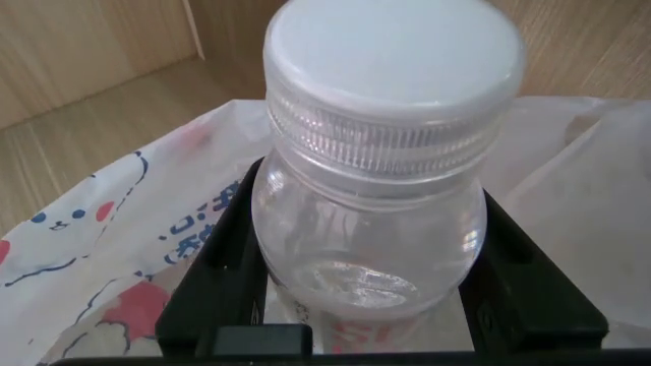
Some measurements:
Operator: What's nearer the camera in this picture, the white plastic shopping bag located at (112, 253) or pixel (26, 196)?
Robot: white plastic shopping bag located at (112, 253)
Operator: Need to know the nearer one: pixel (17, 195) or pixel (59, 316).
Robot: pixel (59, 316)
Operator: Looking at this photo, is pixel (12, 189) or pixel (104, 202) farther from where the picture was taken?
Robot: pixel (12, 189)
